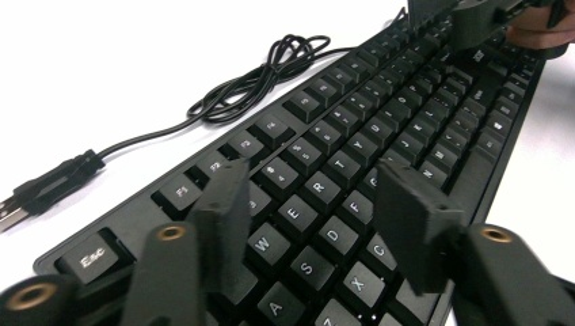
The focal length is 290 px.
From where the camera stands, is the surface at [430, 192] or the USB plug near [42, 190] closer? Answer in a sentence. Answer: The surface at [430, 192] is closest.
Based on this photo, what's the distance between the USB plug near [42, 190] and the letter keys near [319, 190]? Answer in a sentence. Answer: My estimate is 12.0 cm.
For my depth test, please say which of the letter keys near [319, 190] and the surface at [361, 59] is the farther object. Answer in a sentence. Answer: The surface at [361, 59] is more distant.
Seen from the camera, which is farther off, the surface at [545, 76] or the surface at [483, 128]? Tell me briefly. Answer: Probably the surface at [545, 76].
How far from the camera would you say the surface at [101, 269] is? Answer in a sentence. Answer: I'd say 10.0 cm.
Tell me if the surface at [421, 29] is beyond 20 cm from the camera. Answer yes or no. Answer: Yes
